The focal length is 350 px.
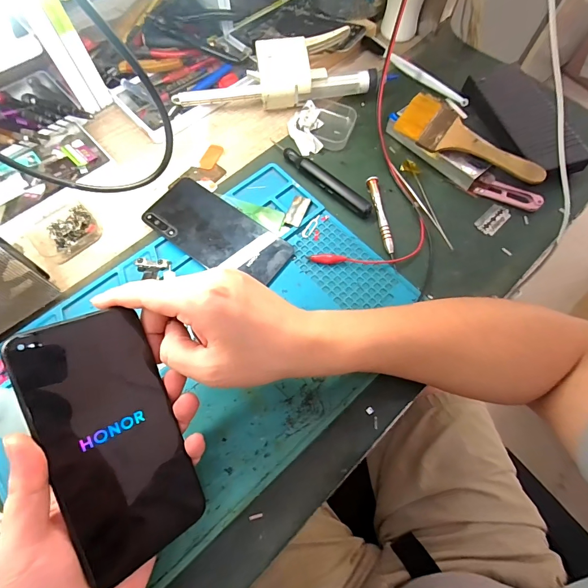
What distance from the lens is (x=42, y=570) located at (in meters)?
0.183

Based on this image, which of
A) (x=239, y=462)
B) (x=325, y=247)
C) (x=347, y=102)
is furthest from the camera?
(x=347, y=102)

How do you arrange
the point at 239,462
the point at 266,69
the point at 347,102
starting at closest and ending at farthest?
the point at 239,462 → the point at 266,69 → the point at 347,102

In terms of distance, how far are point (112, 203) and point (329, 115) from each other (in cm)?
28.3

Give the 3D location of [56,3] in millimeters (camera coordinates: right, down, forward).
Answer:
(-234, -287, 342)

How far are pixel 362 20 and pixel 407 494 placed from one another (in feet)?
2.240

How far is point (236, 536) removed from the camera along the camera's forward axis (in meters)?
0.264

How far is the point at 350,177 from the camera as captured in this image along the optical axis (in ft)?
1.321

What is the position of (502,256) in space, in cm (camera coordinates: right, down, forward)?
(21.7, -3.9, 36.0)

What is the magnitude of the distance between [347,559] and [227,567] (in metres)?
0.290

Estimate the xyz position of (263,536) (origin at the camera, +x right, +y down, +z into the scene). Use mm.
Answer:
(-24, 185, 264)

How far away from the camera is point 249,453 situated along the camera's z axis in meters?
0.285

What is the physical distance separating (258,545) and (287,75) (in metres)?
0.468

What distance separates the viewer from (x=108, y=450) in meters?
0.485

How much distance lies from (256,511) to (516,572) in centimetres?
34.8

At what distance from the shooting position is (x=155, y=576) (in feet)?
0.825

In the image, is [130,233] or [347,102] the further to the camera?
[347,102]

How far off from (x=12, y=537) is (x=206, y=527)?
12.8 centimetres

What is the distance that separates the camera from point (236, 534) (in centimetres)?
26.5

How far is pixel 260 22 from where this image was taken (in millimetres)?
508

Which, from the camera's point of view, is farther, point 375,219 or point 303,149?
point 303,149

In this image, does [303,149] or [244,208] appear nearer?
[244,208]

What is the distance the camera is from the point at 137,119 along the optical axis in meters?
0.426
